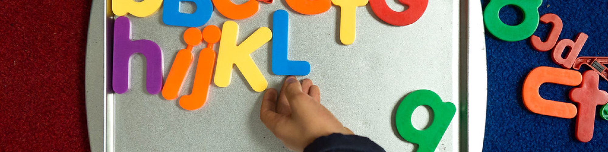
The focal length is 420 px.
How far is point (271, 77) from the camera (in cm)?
36.0
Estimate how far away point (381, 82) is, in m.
0.365
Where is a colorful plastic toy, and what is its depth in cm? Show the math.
Pixel: (202, 71)
Edges: (192, 109), (215, 26)
Span in the image = √((215 − 192)² + (109 − 26)²) = 86 px
True span ≈ 7.3 cm
Distance = focal length × true span ÷ span in the image = 420 × 7.3 ÷ 86 = 35.7 cm
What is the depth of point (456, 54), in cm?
36.9
